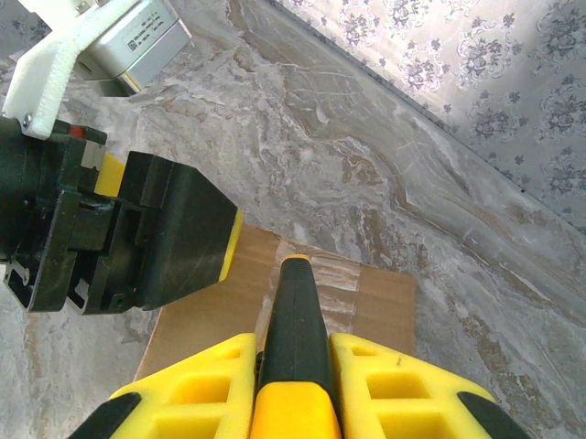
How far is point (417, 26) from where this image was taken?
0.453m

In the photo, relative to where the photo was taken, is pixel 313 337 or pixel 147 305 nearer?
pixel 313 337

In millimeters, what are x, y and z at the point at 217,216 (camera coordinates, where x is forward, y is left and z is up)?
(162, 35, 2)

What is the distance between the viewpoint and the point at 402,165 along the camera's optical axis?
1.494ft

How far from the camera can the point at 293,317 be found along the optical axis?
0.087 meters

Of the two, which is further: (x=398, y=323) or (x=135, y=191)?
(x=398, y=323)

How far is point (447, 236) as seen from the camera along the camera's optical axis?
16.38 inches

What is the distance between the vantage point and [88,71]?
148 millimetres

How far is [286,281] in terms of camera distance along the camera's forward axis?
0.108 metres

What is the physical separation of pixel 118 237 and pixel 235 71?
1.372ft

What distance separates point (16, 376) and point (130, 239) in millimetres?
264

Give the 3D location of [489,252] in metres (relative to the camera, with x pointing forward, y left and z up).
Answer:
(0.413, -0.227, -0.038)

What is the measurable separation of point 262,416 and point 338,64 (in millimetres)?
543

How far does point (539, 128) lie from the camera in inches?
16.73

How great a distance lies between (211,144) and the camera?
432mm

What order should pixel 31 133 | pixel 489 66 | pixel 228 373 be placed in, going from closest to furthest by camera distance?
pixel 228 373 < pixel 31 133 < pixel 489 66

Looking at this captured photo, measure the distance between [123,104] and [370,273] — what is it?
390mm

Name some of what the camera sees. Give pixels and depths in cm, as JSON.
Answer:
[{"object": "black-and-yellow cutter", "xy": [297, 311], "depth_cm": 9.0}]
